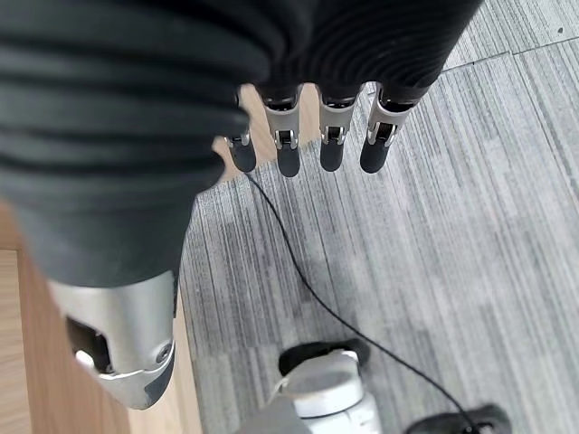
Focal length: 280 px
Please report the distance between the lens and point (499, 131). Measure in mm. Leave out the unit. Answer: 567
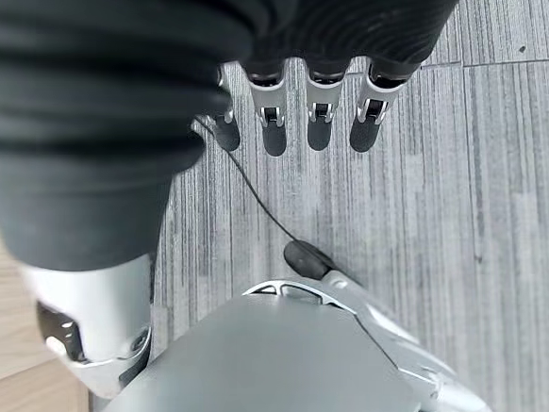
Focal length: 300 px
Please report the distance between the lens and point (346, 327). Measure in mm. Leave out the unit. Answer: 143
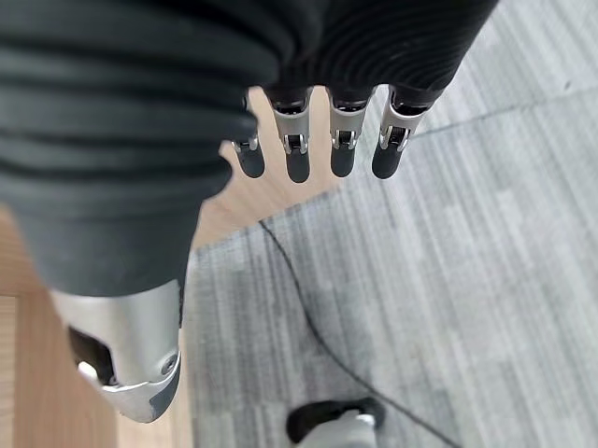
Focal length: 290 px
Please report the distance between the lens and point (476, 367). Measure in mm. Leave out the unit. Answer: 530
